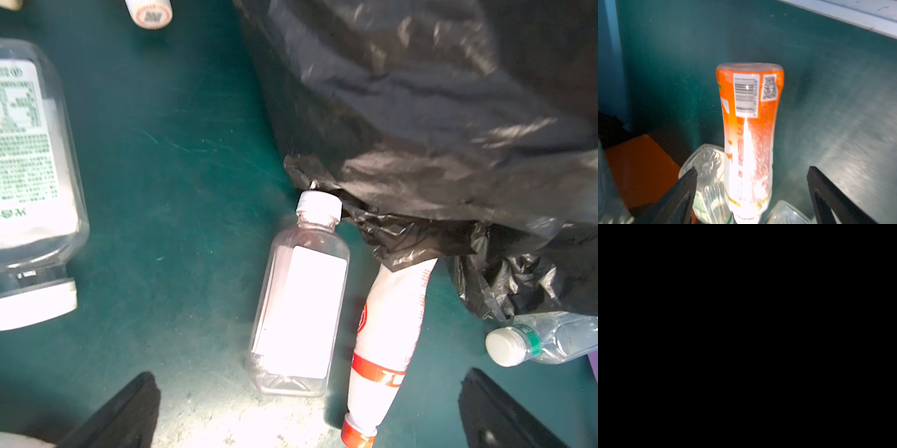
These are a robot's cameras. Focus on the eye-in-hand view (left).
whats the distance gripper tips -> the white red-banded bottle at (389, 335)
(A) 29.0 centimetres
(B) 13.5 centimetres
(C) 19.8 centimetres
C
